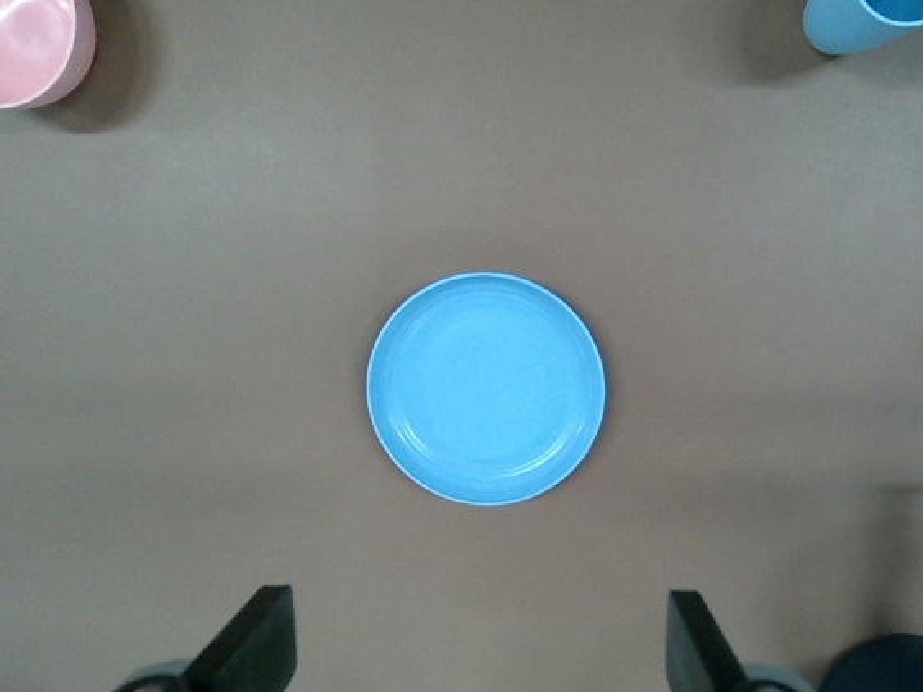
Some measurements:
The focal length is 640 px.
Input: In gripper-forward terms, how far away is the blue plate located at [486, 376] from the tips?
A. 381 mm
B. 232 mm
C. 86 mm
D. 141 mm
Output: A.
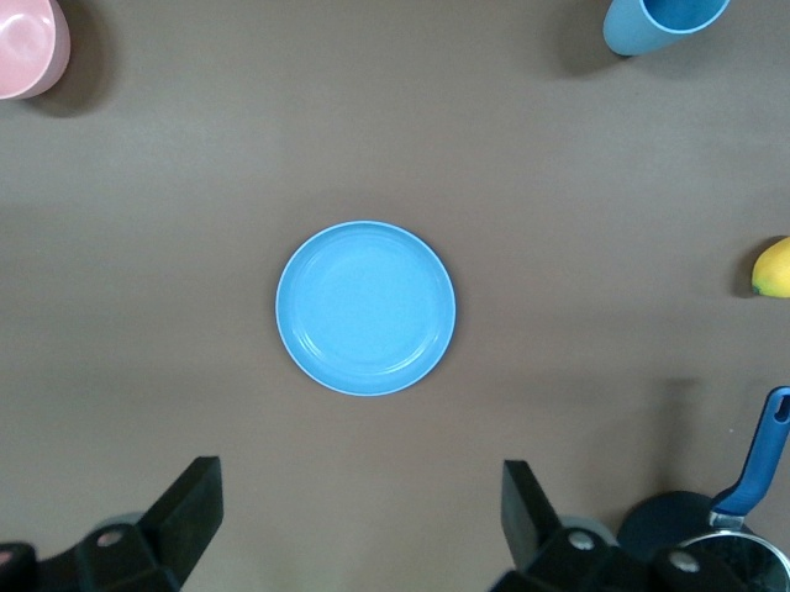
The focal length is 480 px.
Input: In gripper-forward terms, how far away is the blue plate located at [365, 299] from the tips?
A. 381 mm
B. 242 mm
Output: A.
